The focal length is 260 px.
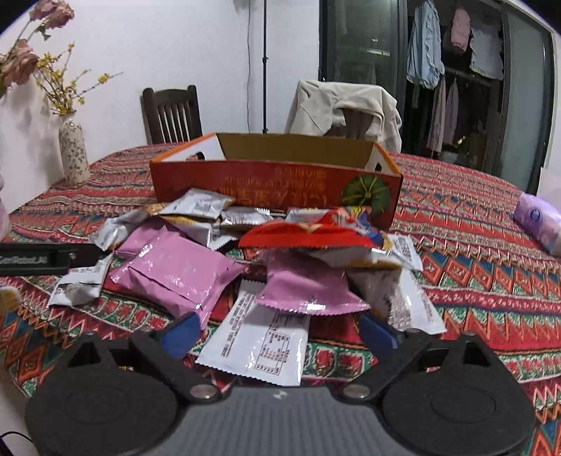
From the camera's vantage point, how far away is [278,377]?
5.57 inches

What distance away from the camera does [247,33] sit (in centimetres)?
135.9

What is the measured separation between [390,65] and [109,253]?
7.406 feet

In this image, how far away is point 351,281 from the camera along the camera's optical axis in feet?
0.658

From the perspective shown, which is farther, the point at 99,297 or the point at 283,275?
the point at 99,297

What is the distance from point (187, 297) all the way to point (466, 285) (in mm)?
258

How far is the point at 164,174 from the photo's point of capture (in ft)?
1.043

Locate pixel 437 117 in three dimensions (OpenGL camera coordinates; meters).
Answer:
(1.862, 1.620, -2.387)

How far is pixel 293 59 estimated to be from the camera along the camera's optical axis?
153.3cm

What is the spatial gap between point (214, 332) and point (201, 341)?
1.2cm

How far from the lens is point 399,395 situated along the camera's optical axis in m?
0.051

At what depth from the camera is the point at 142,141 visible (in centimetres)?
88.2

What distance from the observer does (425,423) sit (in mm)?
40

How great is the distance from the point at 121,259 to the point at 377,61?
2251 mm

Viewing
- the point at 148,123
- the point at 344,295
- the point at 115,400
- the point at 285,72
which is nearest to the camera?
the point at 115,400

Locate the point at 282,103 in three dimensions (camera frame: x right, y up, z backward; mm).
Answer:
(9, 1120, -1722)

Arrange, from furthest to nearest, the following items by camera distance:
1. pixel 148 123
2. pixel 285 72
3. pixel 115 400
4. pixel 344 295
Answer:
pixel 285 72, pixel 148 123, pixel 344 295, pixel 115 400

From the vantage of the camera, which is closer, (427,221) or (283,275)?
(283,275)

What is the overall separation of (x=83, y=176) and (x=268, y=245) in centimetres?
62.7

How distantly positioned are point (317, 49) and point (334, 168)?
190.2cm

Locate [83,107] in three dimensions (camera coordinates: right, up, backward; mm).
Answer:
(-625, 464, -547)

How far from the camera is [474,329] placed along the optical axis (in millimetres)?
168

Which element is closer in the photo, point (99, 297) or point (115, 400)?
point (115, 400)
